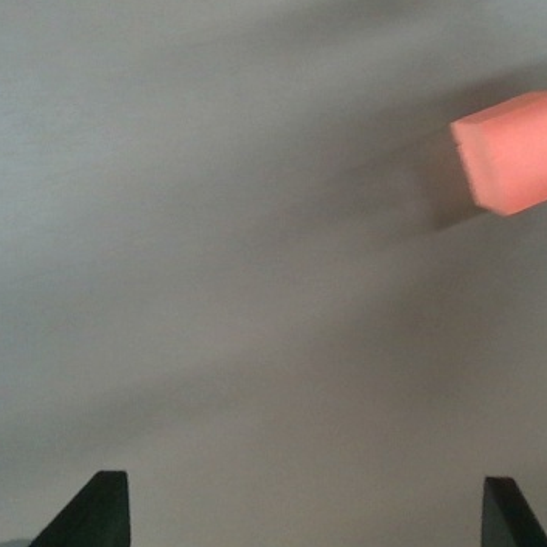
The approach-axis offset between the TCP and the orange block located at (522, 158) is 8.7 in.
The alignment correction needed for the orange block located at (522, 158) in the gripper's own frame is 4.8 in to the right and 4.7 in up.
